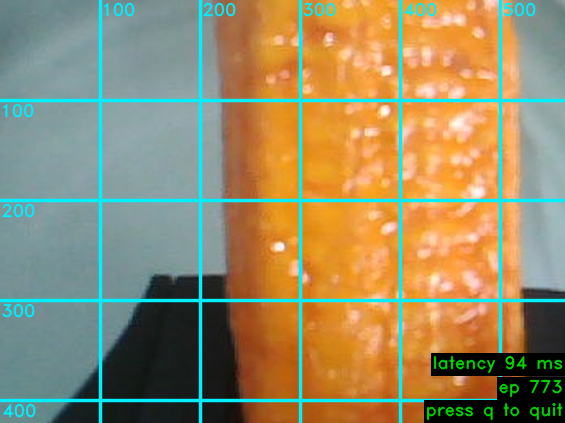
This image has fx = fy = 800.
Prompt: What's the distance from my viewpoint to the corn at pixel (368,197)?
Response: 0.081 m

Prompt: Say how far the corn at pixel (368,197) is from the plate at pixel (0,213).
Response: 0.114 m

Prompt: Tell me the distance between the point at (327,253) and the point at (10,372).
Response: 0.116 m

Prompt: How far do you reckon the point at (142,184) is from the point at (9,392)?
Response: 0.050 m

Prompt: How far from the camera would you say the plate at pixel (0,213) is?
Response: 0.174 m

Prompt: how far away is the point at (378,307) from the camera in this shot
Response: 0.080 m

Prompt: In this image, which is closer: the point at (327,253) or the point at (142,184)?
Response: the point at (327,253)

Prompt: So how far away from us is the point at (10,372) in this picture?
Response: 0.175 m

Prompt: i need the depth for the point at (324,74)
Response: 0.081 m

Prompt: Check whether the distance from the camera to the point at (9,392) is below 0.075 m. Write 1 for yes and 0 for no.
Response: 0

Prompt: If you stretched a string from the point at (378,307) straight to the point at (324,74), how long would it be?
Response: 0.024 m

